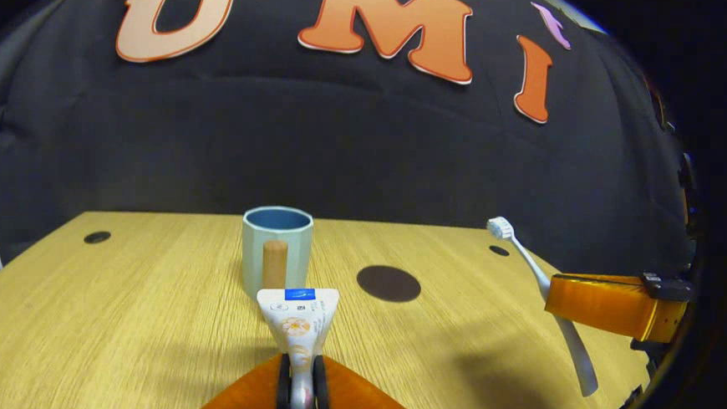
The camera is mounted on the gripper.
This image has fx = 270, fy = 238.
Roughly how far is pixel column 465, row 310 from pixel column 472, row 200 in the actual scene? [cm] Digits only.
42.3
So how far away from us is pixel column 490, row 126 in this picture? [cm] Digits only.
60.7
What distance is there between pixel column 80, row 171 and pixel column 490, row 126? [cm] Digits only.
100.8
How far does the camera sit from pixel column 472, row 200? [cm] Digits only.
69.7
